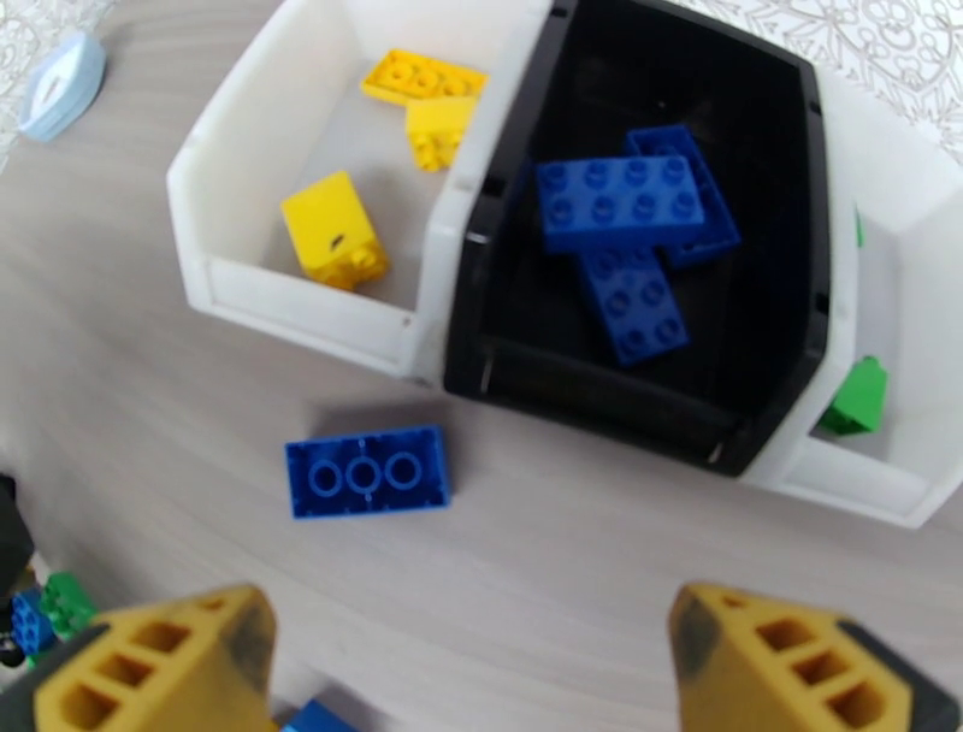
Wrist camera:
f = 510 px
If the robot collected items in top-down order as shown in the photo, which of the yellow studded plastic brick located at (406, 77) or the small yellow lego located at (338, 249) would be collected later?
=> the small yellow lego
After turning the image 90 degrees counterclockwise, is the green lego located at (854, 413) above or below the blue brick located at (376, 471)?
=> above
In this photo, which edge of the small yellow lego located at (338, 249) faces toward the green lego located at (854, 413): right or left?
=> right
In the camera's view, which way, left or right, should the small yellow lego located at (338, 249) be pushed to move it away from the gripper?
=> left
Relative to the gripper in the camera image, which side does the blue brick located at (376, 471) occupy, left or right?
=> left
